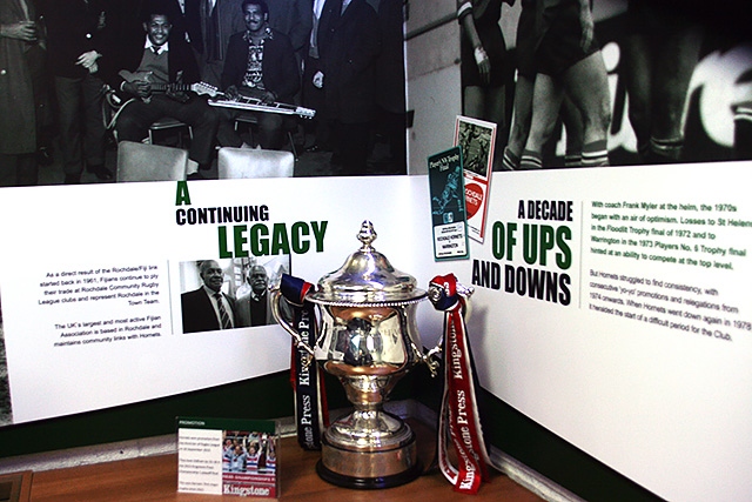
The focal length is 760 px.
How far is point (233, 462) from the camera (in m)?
1.474
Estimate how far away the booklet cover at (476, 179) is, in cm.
156.6
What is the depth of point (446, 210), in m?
1.683
